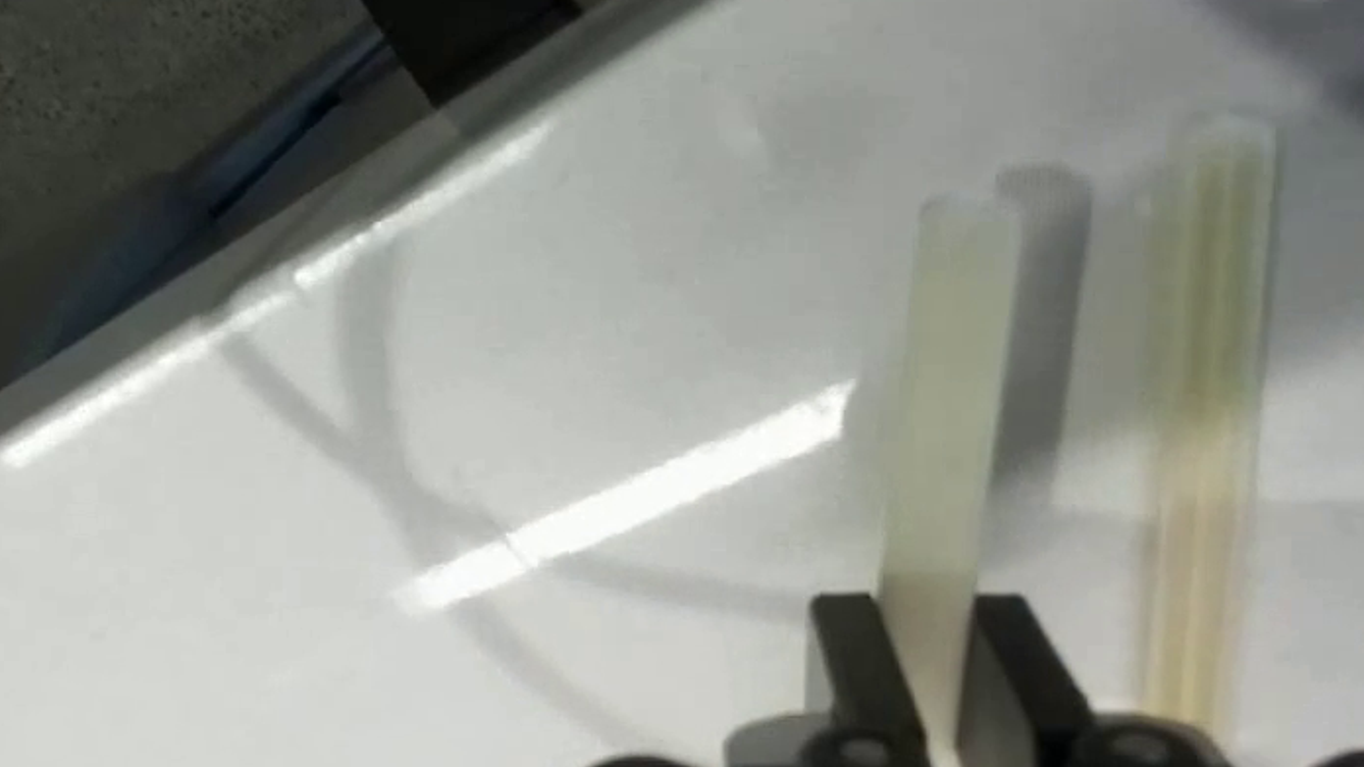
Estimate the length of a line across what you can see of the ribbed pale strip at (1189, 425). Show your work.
Real size ≈ 1.2 cm
Edge pixels: (1152, 423), (1258, 429)
Size in the image = sqrt((1258 - 1152)^2 + (429 - 423)^2) = 106 px
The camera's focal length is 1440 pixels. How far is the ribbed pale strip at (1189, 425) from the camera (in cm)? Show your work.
Distance = focal length * real size / size in the image = 1440 * 1.2 / 106 = 16.3 cm
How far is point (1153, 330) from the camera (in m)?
0.16
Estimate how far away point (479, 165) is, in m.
0.17
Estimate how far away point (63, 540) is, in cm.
22.3
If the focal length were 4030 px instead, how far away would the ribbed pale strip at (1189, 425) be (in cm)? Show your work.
Distance = focal length * real size / size in the image = 4030 * 1.2 / 106 = 45.6 cm
